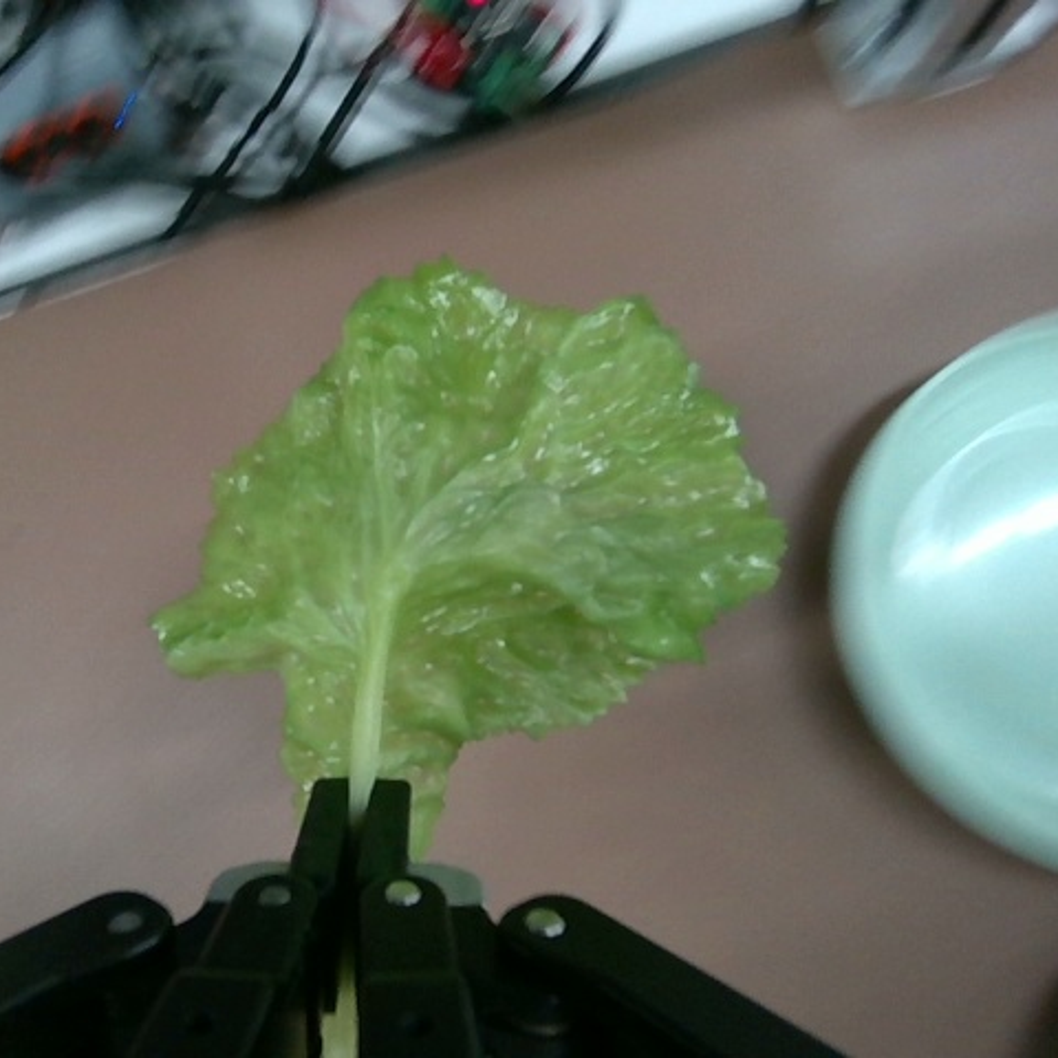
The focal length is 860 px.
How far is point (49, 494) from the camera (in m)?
0.375
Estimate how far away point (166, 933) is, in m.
0.111
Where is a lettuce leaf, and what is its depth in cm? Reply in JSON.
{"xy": [470, 541], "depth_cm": 16.6}
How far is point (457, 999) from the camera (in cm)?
8.9
